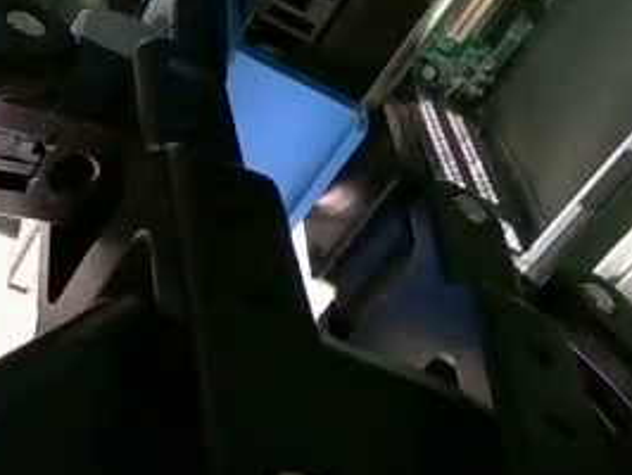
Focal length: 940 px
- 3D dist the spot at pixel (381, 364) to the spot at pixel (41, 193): 4.3 cm
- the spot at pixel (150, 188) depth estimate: 9.4 cm
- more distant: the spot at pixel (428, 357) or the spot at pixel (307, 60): The spot at pixel (307, 60)
